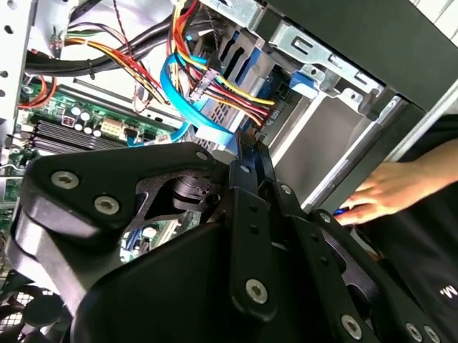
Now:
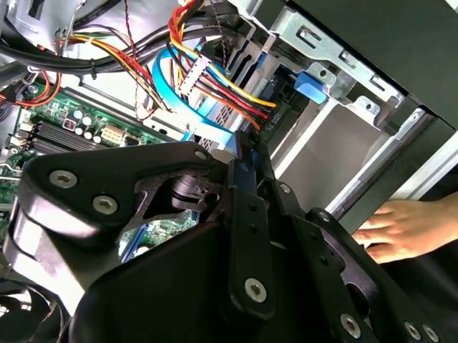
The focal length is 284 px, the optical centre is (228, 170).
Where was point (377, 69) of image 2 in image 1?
[360, 68]
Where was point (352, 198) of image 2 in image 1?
[341, 175]
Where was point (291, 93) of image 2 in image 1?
[286, 90]
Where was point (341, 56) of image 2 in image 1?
[330, 58]
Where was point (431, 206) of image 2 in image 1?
[407, 166]
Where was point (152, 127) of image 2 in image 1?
[148, 116]
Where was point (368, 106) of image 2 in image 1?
[353, 96]
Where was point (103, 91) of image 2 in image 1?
[98, 86]
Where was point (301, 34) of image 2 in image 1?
[295, 44]
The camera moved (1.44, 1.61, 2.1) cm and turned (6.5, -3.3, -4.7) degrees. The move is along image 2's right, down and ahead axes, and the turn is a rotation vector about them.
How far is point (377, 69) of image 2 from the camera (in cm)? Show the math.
In image 1: (360, 68)
Lens distortion: small
Corrected for the turn = (360, 68) rotated by (-6.5, 3.3, 4.7) degrees = (383, 112)
Disparity in y = 112 - 69 = 43 px
Pixels from centre = 112 - 170 = -58 px
Depth = (focal length * move down - pixels from centre * move ahead) / disparity = (284 * 1.61 - (-58) * 2.1) / 43 = (457.24 - (-121.8)) / 43 = 579.04 / 43 = 13.5 cm
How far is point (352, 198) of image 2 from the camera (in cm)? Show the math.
In image 1: (341, 175)
Lens distortion: small
Corrected for the turn = (341, 175) rotated by (-6.5, 3.3, 4.7) degrees = (360, 218)
Disparity in y = 218 - 198 = 20 px
Pixels from centre = 218 - 170 = 48 px
Depth = (focal length * move down - pixels from centre * move ahead) / disparity = (284 * 1.61 - 48 * 2.1) / 20 = (457.24 - 100.8) / 20 = 356.44 / 20 = 17.8 cm
